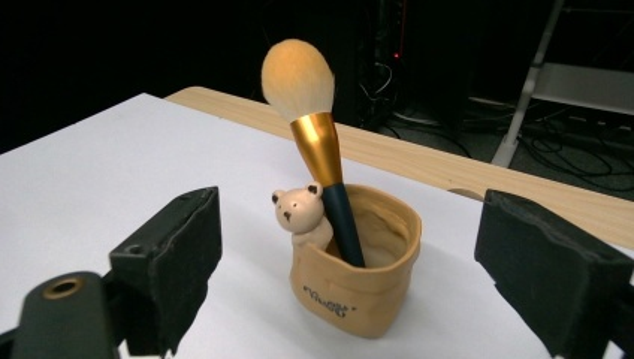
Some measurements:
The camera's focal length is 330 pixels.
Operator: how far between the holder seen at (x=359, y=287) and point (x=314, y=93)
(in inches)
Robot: 4.6 inches
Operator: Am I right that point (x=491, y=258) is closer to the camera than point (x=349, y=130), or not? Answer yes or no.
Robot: yes
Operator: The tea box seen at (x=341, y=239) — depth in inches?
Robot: no tea box in this image
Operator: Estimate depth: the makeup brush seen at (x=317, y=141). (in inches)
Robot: 7.9 inches
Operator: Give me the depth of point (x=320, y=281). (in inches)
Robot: 7.6 inches
